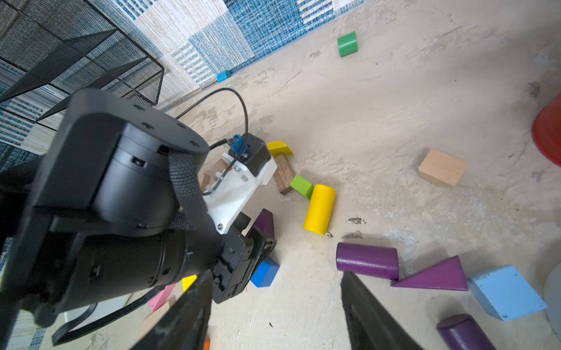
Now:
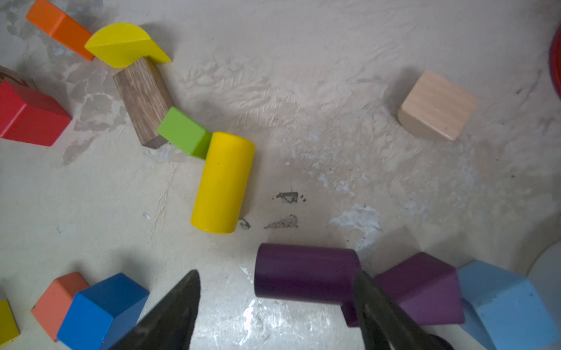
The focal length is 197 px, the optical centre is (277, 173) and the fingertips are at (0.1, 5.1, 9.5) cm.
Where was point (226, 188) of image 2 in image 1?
[321, 210]
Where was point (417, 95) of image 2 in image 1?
[427, 162]
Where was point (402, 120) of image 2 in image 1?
[423, 176]
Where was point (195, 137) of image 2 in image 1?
[306, 187]
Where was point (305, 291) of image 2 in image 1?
[365, 266]
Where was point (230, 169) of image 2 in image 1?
[323, 201]
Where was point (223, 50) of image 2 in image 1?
[318, 147]
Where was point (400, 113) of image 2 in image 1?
[419, 172]
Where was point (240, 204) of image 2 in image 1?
[328, 222]
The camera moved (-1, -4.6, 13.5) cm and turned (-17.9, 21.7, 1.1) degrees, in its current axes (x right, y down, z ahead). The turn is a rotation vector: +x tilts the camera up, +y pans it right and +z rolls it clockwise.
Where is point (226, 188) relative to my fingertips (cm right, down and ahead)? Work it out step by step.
Match in image 1: (321, 210)
Lens distortion: small, but non-square pixels can throw off triangulation
Depth by eye ~ 12.4 cm
Right of the camera = (x - centre x) * depth / focal length = (226 - 277) * 12.4 / 197 = -3.2 cm
Down from the camera = (y - centre y) * depth / focal length = (188 - 173) * 12.4 / 197 = 0.9 cm
Offset = (right, down, depth) - fingertips = (-3.2, 0.9, 12.4) - (0.1, 5.1, 9.5) = (-3.3, -4.2, 2.9) cm
Would closing now pinch that exact spot? no
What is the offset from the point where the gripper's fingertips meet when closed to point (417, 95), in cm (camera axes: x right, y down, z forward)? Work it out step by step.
Match in image 1: (427, 162)
Lens distortion: small
With the camera's turn undone = (427, 162) rotated by (17.9, -21.7, -1.1) degrees = (336, 103)
Shift in x = 336 - 417 = -81 px
Pixels from centre = 336 - 277 = 59 px
Depth = (focal length * move right - pixels from centre * move ahead) / shift = (197 * (-1) - 59 * 13.5) / (-81) = (-197 - 796.5) / (-81) = -993.5 / (-81) = 12.3 cm
Right of the camera ~ 8.8 cm
Down from the camera ~ -4.5 cm
Offset = (right, down, depth) - fingertips = (8.8, -4.5, 12.3) - (0.1, 5.1, 9.5) = (8.7, -9.6, 2.8) cm
Would closing now pinch that exact spot? no
